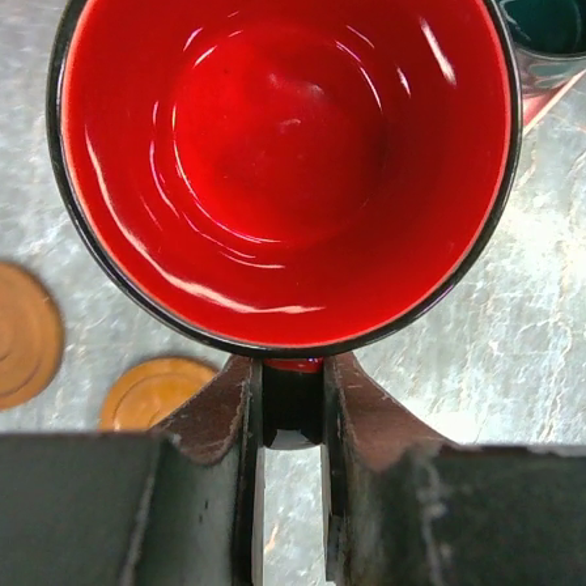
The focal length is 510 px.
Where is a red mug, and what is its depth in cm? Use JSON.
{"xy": [285, 135], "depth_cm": 13.8}
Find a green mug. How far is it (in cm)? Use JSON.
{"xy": [570, 9], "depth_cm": 31.0}
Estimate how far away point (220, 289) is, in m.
0.121
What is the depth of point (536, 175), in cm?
33.1
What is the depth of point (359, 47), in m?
0.128
